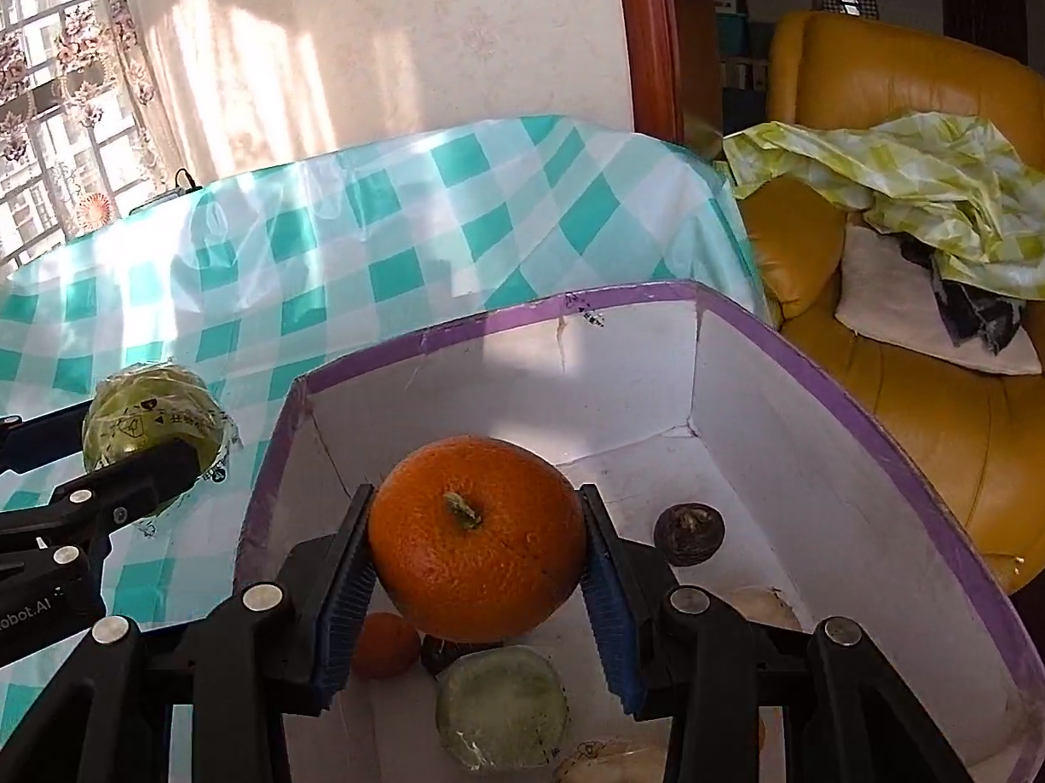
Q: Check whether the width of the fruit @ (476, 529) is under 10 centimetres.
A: Yes.
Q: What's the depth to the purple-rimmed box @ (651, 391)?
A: 32.6 centimetres.
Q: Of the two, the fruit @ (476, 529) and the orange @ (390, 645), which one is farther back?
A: The orange.
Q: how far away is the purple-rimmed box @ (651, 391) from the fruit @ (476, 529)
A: 26.2 centimetres.
